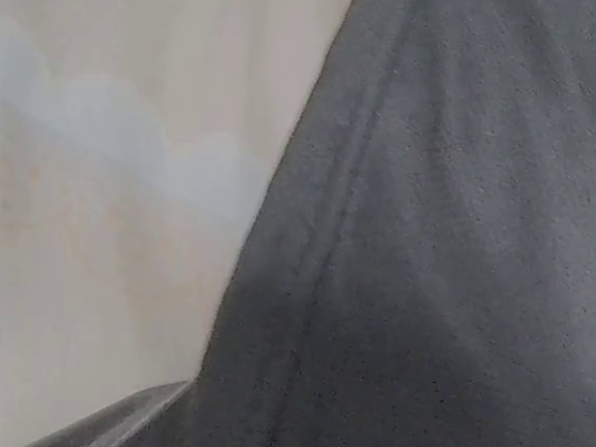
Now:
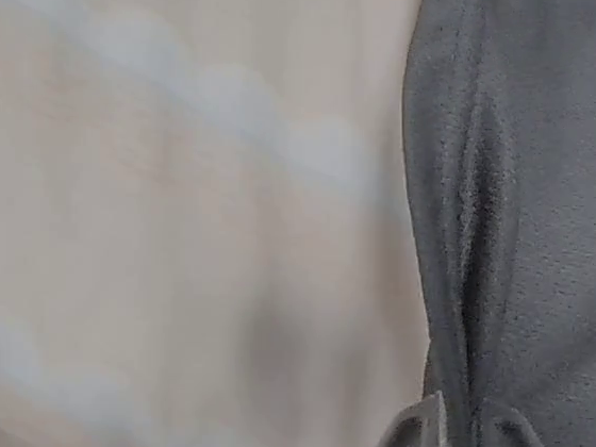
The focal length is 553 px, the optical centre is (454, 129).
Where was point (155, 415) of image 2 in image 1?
out of view
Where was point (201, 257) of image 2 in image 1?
[56, 315]
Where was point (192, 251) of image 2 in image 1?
[44, 309]
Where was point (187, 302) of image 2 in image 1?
[41, 373]
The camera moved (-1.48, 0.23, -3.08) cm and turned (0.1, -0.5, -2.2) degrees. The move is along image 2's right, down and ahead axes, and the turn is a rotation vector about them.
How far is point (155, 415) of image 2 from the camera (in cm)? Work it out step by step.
In image 1: out of view, so can't triangulate
Estimated depth ≈ 9.8 cm
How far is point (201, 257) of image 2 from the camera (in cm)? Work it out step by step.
In image 1: (56, 315)
Lens distortion: too large to triangulate
Estimated depth ≈ 11.2 cm
